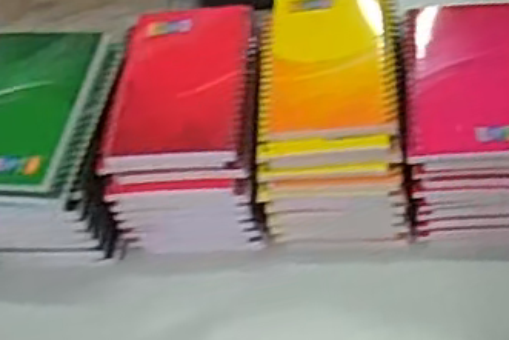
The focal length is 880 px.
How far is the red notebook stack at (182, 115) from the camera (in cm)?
59.1
